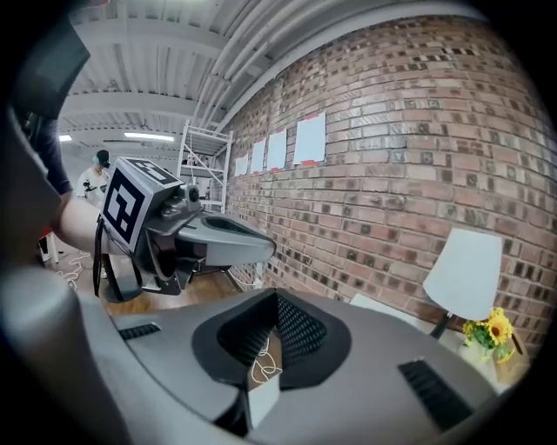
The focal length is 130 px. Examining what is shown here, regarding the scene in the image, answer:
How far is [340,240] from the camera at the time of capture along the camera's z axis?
0.56 m

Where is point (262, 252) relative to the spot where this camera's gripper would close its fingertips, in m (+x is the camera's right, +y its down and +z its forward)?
(-0.008, -0.022, 0.025)

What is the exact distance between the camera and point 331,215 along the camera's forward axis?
0.60 metres

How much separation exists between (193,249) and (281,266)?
32.04 inches

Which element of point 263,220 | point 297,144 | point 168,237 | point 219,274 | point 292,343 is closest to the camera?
point 292,343

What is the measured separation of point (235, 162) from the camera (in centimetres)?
143.8

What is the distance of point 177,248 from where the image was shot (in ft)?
0.35

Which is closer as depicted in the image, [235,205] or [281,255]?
[281,255]

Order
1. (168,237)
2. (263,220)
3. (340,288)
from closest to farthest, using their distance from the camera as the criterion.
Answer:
(168,237) → (340,288) → (263,220)

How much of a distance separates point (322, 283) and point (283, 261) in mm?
304

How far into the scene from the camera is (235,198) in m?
1.42

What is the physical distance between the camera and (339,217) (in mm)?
563

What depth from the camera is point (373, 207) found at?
44.9 cm

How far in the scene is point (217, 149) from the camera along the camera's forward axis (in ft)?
5.96

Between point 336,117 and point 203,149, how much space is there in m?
1.98

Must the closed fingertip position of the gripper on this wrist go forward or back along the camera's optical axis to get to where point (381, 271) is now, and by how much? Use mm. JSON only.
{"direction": "forward", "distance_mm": 315}

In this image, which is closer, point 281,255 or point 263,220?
point 281,255

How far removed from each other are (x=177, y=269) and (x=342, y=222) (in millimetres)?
593

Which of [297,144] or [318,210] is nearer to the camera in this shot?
[318,210]

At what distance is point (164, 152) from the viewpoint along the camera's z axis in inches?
112.61

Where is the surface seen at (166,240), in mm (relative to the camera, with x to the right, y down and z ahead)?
(-97, 16, 94)

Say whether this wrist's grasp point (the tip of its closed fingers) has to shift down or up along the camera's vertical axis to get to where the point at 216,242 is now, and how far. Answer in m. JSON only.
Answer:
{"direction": "up", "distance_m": 0.035}

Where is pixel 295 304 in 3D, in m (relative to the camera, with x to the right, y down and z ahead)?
(0.012, 0.055, 0.078)

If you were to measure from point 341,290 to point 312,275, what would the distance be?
180 mm

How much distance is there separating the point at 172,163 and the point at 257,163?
375.1cm

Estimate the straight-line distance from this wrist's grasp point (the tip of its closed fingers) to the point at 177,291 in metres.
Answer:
0.12

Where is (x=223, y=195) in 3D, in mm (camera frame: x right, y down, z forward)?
(-697, -339, 1605)
